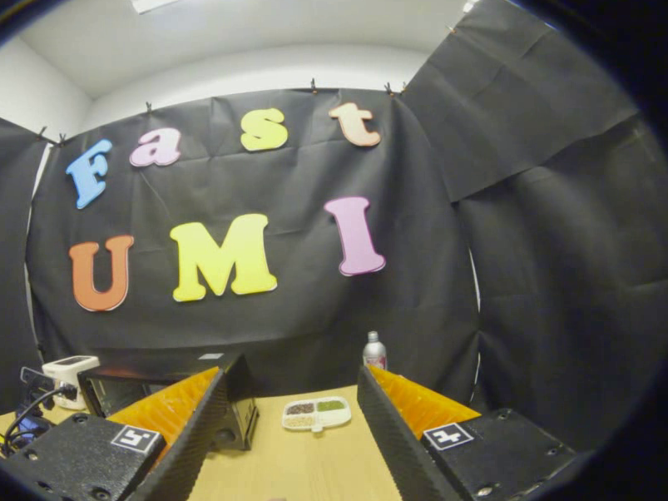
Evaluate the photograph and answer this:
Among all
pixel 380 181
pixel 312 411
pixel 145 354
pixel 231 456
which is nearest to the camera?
pixel 231 456

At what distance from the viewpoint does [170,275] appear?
778mm

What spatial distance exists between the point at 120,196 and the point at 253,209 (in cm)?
56.4

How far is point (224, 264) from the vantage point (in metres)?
0.82

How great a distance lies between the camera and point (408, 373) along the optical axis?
83.1 centimetres

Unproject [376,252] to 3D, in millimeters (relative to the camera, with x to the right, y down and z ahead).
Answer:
(145, 7, 906)

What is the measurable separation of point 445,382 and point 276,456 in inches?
28.87

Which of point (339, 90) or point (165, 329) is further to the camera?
point (339, 90)

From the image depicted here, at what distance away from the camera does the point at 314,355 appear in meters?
0.80

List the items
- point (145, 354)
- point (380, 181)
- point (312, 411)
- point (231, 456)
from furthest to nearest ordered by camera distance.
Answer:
1. point (380, 181)
2. point (145, 354)
3. point (312, 411)
4. point (231, 456)

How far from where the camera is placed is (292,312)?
81.9cm

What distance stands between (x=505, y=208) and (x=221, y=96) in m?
1.27

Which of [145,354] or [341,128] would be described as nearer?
[145,354]

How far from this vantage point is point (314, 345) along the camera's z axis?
81.0 cm

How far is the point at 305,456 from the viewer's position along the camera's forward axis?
0.35m

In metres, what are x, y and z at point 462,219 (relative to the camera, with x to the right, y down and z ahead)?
(0.497, -0.139, 0.939)

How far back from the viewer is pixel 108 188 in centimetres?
76.9

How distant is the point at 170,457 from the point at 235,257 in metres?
0.84

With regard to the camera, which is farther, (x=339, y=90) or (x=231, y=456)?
(x=339, y=90)

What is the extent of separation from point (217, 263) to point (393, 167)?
29.96 inches

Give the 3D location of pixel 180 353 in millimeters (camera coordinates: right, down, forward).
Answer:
(-493, 384, 718)

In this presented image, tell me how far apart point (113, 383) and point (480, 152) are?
4.096ft

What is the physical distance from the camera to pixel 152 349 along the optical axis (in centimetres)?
69.5
